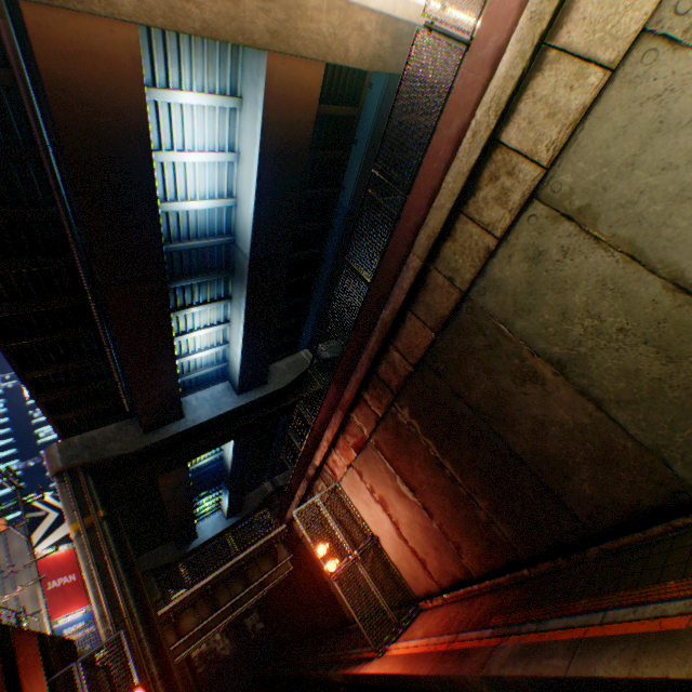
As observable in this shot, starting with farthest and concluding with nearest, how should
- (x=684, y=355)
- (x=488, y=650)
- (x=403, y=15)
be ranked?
(x=403, y=15) → (x=488, y=650) → (x=684, y=355)

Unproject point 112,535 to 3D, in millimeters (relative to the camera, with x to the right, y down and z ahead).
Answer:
(-10922, 8895, 16219)

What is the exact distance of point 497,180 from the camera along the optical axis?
5.68m

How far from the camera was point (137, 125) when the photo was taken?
9250 mm

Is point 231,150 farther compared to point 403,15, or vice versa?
point 231,150

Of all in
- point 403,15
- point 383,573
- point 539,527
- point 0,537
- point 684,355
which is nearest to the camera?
point 684,355

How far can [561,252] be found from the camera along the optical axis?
5352mm

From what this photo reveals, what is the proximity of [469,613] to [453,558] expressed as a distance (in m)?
1.48

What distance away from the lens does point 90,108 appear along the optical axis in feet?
27.7

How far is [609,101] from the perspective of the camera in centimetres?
441

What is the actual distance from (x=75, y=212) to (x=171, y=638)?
20044 mm

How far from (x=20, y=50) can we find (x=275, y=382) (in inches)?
728

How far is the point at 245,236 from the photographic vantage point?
14.4 meters

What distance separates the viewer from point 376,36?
10562 mm

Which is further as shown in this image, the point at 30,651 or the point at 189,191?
the point at 189,191

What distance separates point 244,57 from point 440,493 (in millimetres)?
14151

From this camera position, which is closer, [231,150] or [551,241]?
[551,241]

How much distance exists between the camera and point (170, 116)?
35.7ft

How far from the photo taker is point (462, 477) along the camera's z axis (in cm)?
844

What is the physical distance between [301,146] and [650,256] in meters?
11.5

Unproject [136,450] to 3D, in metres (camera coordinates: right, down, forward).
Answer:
(-11.08, 5.53, 18.33)

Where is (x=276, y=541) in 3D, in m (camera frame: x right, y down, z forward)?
(-4.16, 11.63, 20.62)

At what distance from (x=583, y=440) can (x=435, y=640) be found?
20.4ft
